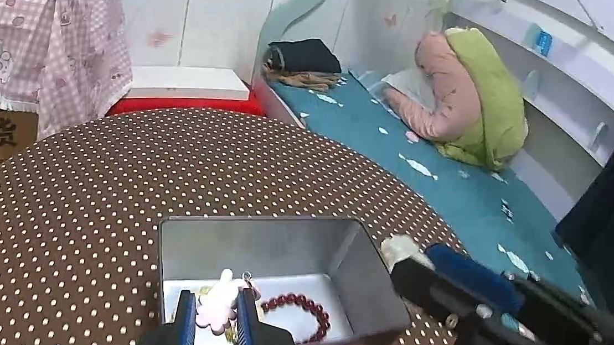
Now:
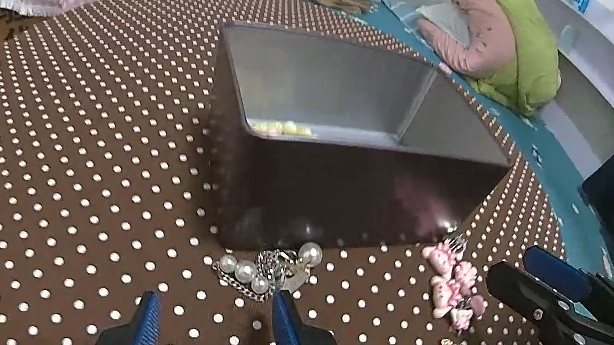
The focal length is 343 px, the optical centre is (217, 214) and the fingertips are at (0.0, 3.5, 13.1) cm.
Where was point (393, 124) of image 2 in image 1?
[326, 261]
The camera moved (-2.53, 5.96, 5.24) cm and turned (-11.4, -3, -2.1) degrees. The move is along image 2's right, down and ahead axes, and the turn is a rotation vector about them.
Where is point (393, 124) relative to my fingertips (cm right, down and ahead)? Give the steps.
In image 1: (326, 261)
Lens distortion: too large to triangulate
Depth by eye: about 22.1 cm
Right of the camera: about 12.8 cm
Down from the camera: about -6.6 cm
Offset = (right, down, depth) - fingertips = (12.8, -6.6, 22.1) - (0.0, 3.5, 13.1) = (12.8, -10.1, 9.0) cm
Between the fingers? no
